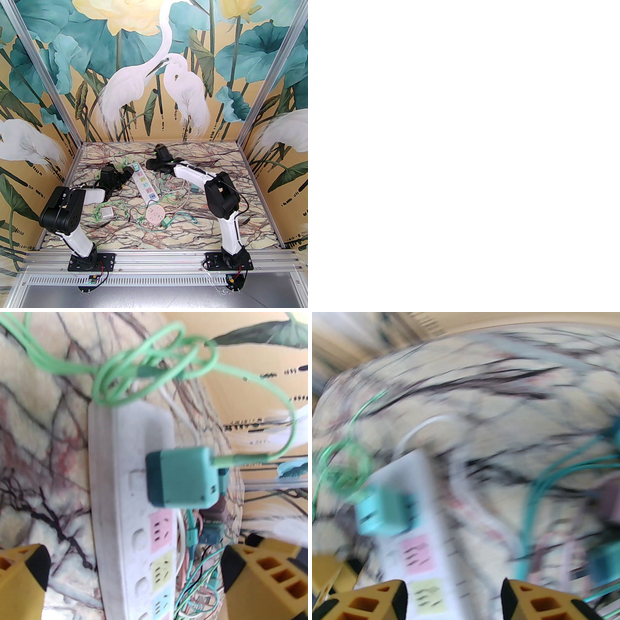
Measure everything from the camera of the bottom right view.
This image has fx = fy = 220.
Is the strip at (422, 550) on the gripper's line, within 3 centimetres?
a. No b. Yes
Answer:
a
Is the plug at (384, 509) on the gripper's line, within 3.3 centimetres?
a. No b. Yes
Answer:
a
The strip at (422, 550) — how far ahead of the fingertips along the approach axis?
a. 2.6 centimetres b. 1.6 centimetres c. 7.0 centimetres d. 4.3 centimetres
Answer:
c
